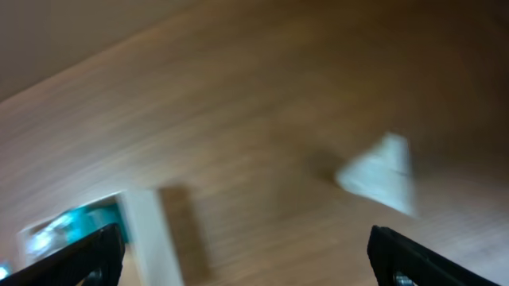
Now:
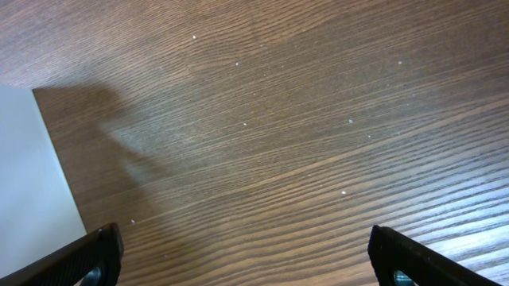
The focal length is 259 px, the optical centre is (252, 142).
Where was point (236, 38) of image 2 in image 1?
[270, 158]
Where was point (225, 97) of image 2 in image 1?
[265, 190]
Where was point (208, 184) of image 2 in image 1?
[257, 241]
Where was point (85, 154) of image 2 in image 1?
[183, 225]
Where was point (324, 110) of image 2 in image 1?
[320, 195]
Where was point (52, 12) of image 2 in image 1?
[167, 145]
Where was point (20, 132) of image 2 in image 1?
[152, 214]
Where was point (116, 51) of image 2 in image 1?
[203, 165]
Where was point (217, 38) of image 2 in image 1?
[260, 158]
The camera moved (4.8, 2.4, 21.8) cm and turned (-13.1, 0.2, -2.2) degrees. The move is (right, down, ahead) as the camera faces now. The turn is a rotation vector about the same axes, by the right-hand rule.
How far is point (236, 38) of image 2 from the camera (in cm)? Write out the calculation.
Same point in image 1: (270, 158)
Lens distortion: small
Corrected for the turn = (270, 158) rotated by (13.1, -0.2, 2.2) degrees = (270, 99)
Parallax in y = 99 - 38 = 61 px
Pixels from centre = 99 - 142 = -43 px
Depth = (focal length * move down - pixels from centre * move ahead) / parallax = (259 * 2.4 - (-43) * 21.8) / 61 = (621.6 - (-937.4)) / 61 = 1559 / 61 = 25.6 cm
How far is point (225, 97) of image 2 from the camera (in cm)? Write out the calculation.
Same point in image 1: (265, 190)
Lens distortion: small
Corrected for the turn = (265, 190) rotated by (13.1, -0.2, 2.2) degrees = (263, 131)
Parallax in x = 263 - 225 = 38 px
Pixels from centre = 263 - 252 = 11 px
Depth = (focal length * move right - pixels from centre * move ahead) / parallax = (259 * 4.8 - 11 * 21.8) / 38 = (1243.2 - 239.8) / 38 = 1003.4 / 38 = 26.4 cm
